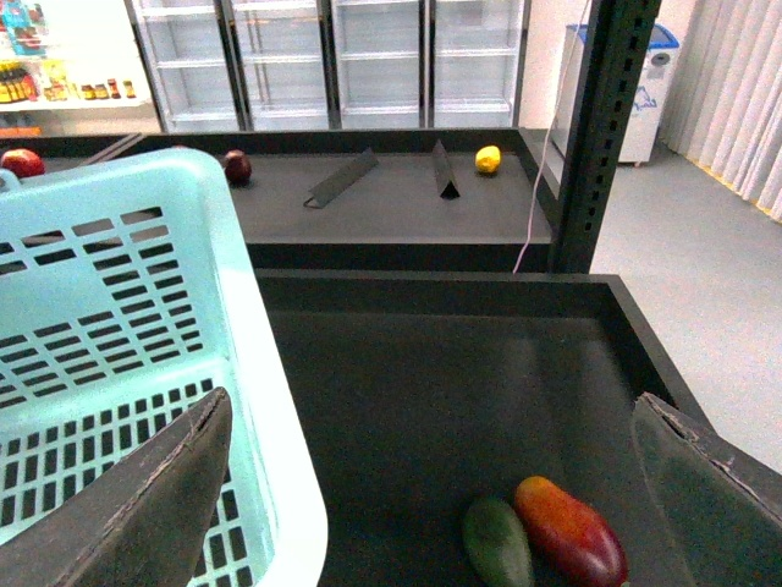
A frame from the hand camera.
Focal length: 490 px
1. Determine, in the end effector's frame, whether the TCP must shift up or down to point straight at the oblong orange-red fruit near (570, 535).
down
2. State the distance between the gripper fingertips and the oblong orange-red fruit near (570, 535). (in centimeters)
43.2
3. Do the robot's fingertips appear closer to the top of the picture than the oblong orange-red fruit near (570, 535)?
yes
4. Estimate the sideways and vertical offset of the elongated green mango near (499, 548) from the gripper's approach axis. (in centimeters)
9.0 to the right, 34.8 down
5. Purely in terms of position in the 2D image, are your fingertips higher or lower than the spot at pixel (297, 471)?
higher
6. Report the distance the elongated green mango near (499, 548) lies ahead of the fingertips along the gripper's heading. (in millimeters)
193
